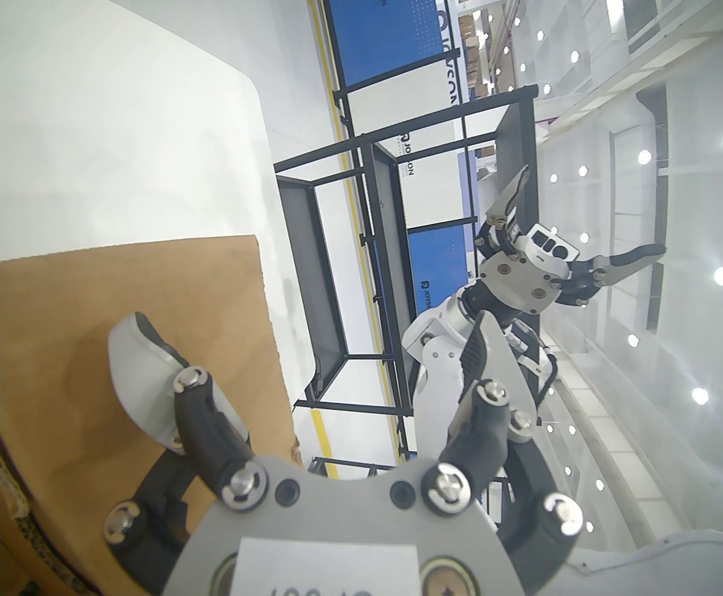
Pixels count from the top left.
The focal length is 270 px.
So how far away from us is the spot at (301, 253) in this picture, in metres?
0.996
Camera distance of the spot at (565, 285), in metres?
0.234
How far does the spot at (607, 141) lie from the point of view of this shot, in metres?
2.938
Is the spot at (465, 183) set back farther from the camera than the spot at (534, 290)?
yes
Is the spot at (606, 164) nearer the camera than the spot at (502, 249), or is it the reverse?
spot at (502, 249)
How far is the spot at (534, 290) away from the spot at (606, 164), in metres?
4.344
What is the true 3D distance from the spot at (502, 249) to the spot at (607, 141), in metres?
4.411
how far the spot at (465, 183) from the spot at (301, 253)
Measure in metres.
2.111
